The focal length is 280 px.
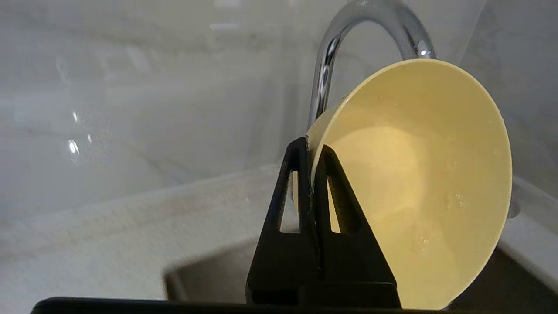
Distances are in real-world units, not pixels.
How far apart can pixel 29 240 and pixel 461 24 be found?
827 mm

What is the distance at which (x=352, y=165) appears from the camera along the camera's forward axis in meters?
0.174

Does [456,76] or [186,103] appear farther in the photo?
[186,103]

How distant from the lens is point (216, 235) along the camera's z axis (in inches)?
17.65

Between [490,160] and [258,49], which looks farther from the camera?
[258,49]

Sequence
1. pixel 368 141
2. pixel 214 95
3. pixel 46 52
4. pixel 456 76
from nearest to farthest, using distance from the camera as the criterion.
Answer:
pixel 456 76
pixel 368 141
pixel 46 52
pixel 214 95

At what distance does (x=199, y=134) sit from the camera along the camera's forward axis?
0.440 m

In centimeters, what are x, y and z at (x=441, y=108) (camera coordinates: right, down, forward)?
(8.8, -2.8, 15.7)

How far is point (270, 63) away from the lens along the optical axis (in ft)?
1.423

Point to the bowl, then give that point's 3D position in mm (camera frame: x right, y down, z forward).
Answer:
[427, 183], at (92, 14, 179)

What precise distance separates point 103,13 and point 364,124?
0.328 meters

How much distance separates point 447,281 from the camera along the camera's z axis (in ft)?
0.474

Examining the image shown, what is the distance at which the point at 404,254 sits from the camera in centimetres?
16.4

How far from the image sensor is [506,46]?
544mm

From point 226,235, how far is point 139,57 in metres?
0.280

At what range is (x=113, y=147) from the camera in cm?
39.6

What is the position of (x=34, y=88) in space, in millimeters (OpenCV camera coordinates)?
(-285, -83, 328)

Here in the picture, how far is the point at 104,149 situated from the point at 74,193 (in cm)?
8.1
